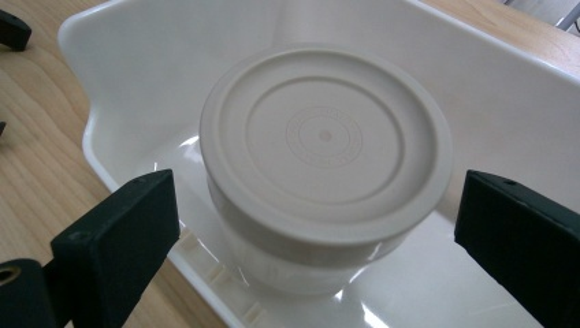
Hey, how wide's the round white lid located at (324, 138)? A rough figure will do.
~8 centimeters
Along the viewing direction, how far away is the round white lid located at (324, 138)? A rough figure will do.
~10 centimeters
